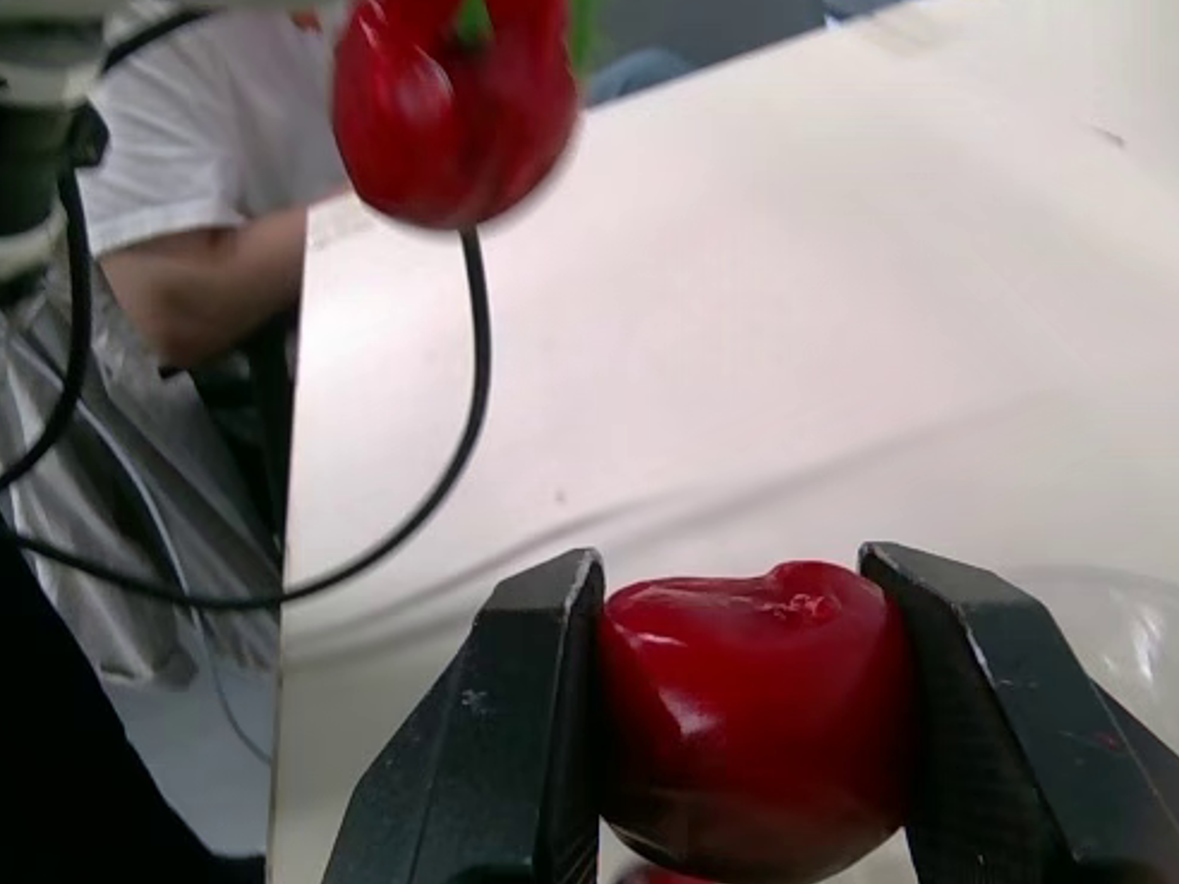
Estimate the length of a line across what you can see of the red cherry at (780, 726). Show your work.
Real span ≈ 2.6 cm
Edges: (606, 729), (910, 725)
Apparent span = sqrt((910 - 606)^2 + (729 - 725)^2) = 304 px
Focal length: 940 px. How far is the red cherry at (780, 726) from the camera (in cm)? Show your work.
Distance = focal length * real span / apparent span = 940 * 2.6 / 304 = 8.0 cm
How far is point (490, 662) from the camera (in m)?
0.072
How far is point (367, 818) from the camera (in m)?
0.062
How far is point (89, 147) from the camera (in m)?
0.240
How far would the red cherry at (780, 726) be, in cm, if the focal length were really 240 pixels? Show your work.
Distance = focal length * real span / apparent span = 240 * 2.6 / 304 = 2.1 cm
